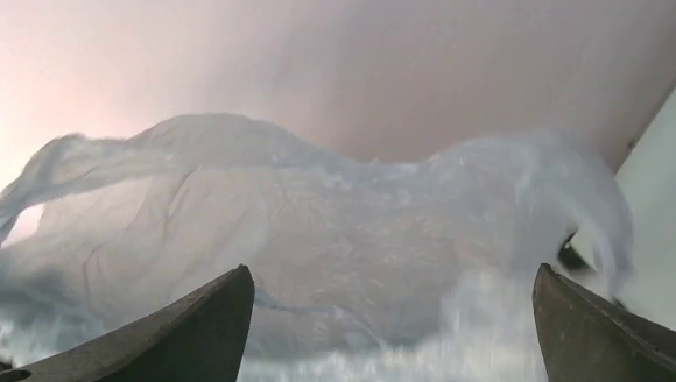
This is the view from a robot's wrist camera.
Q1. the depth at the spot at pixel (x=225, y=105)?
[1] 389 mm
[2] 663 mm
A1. 2

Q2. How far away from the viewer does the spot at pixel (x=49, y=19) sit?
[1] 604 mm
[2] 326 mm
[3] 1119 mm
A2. 1

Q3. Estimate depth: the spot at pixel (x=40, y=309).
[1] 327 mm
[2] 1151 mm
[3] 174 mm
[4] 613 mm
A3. 1

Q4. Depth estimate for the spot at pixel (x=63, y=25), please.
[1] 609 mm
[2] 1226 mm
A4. 1

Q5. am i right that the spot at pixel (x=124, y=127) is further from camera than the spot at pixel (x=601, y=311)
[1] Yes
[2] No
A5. 1

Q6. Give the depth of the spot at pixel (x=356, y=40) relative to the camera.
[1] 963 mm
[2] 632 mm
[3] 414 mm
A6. 2

